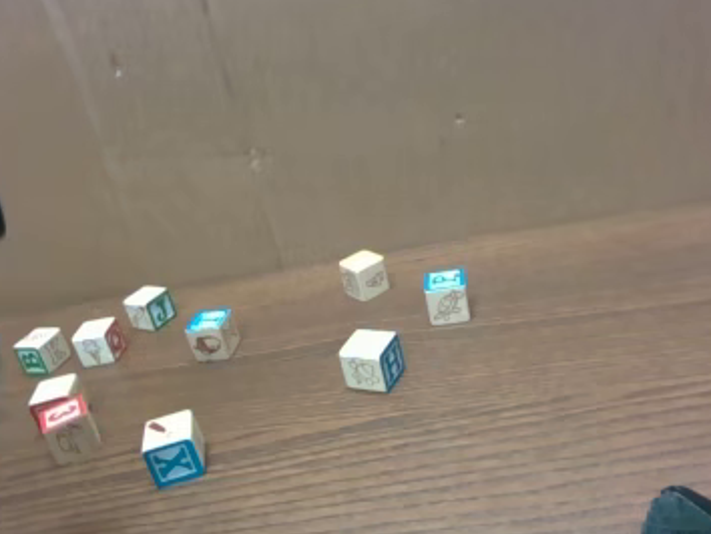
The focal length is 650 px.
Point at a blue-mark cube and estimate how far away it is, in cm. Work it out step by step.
Position in the image: (171, 432)
Endpoints: (164, 415), (183, 481)
Apparent size = √((183 − 164)² + (481 − 415)²) = 69 px
Real size ≈ 4.2 cm
Distance from the camera = focal length × real size ÷ apparent size = 650 × 4.2 ÷ 69 = 39.6 cm
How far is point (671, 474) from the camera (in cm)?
31.9
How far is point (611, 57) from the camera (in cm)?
53.5
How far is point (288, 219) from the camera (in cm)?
63.7
